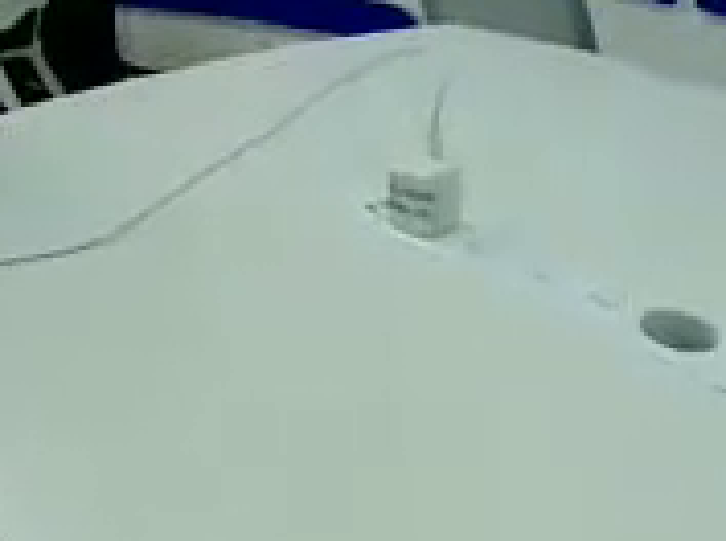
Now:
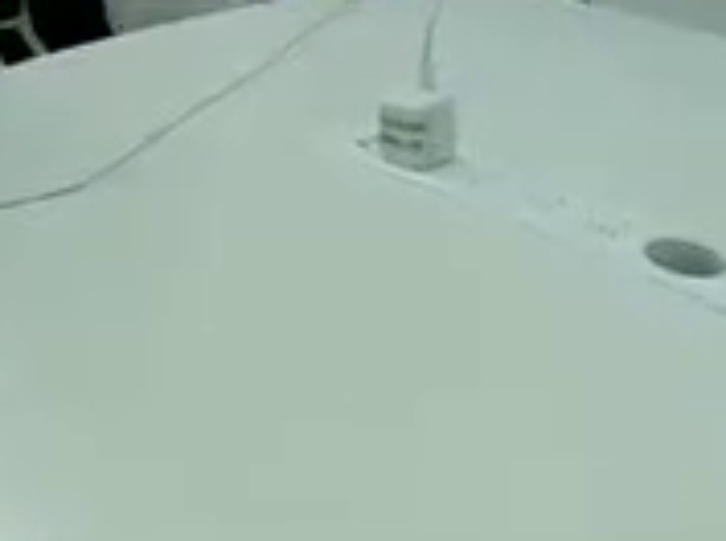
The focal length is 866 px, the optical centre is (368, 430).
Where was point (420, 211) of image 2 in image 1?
[426, 278]
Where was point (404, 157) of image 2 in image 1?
[411, 224]
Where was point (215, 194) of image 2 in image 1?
[228, 257]
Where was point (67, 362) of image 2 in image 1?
[88, 428]
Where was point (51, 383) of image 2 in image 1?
[73, 448]
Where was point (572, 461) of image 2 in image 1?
[563, 538]
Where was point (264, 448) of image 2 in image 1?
[276, 521]
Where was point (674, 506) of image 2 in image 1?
out of view
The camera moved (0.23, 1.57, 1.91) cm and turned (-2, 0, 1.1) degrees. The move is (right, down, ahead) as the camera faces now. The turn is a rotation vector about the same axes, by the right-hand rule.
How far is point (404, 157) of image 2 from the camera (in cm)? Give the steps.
Match in image 1: (411, 224)
Lens distortion: too large to triangulate
Estimated depth: about 45.8 cm
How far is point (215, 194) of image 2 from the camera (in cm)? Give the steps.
Match in image 1: (228, 257)
Lens distortion: too large to triangulate
Estimated depth: about 44.4 cm
